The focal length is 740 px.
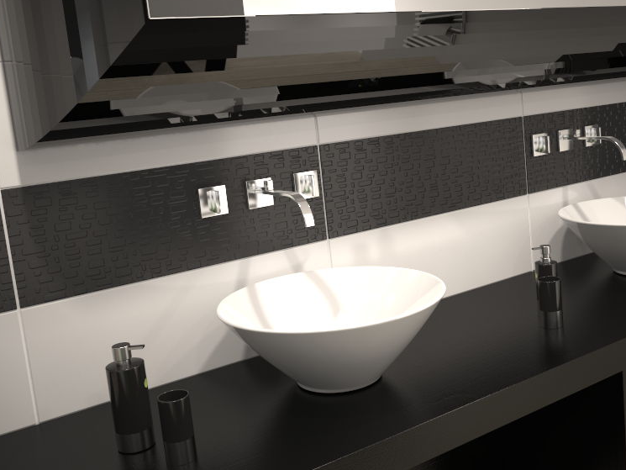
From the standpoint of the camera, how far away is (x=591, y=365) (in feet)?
6.07

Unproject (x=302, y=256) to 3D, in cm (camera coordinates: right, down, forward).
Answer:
(-3, 6, 214)

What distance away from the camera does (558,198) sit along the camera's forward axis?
2.71m

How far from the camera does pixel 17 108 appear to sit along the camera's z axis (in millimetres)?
1647

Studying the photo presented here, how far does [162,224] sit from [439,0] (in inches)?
37.4

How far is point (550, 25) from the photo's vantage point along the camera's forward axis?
2243mm

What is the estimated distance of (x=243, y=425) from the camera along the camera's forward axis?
166 cm

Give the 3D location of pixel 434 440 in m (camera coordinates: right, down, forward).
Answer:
(0.26, 0.43, 1.59)

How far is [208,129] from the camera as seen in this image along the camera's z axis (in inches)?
76.9

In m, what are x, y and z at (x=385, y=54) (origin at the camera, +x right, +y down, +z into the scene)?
(0.19, -0.47, 1.93)

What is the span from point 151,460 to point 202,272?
1.87 ft

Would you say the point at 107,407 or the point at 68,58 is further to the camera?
the point at 107,407

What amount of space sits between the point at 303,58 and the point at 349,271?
0.61 meters

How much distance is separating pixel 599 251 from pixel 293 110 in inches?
47.2

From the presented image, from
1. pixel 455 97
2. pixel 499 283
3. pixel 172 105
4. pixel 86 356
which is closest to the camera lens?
pixel 172 105

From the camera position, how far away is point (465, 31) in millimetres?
2060

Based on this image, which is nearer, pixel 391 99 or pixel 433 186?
pixel 391 99

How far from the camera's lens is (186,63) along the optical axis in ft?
5.40

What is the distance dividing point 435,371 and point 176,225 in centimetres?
75

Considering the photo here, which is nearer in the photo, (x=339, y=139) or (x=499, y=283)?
(x=339, y=139)

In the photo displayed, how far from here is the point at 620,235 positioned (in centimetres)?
230

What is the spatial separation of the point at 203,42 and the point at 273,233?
620 millimetres

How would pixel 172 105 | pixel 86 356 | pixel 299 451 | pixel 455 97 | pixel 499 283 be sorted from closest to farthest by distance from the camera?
pixel 299 451 → pixel 172 105 → pixel 86 356 → pixel 455 97 → pixel 499 283
